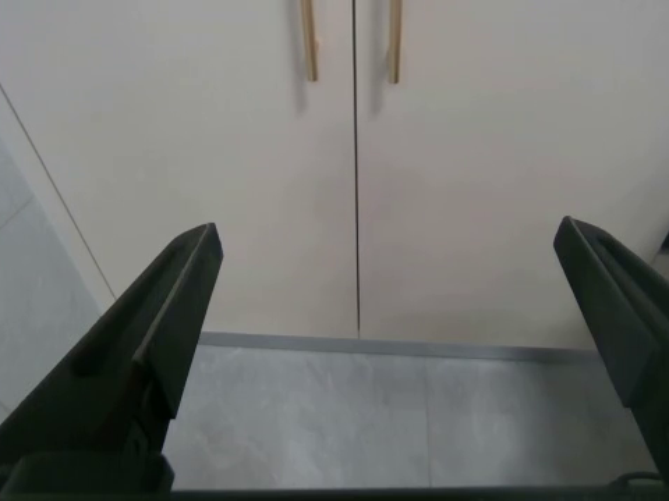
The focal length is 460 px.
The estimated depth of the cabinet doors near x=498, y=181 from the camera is 56 cm.
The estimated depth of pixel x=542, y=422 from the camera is 79 cm.
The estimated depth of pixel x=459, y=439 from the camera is 78 cm.
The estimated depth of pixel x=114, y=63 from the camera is 50 cm.
